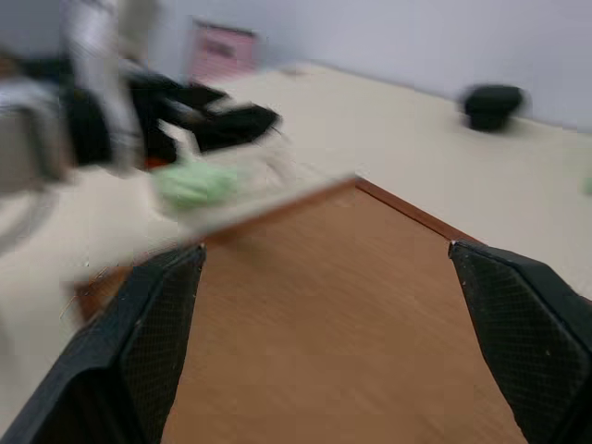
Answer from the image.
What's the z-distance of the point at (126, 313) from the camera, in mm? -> about 63 mm
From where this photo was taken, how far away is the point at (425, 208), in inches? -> about 14.6 in
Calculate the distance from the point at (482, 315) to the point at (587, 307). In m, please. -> about 0.025 m
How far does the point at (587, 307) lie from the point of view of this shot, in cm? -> about 6.3 cm
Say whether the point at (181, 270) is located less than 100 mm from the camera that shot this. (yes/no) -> yes
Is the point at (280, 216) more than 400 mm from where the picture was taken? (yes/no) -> no
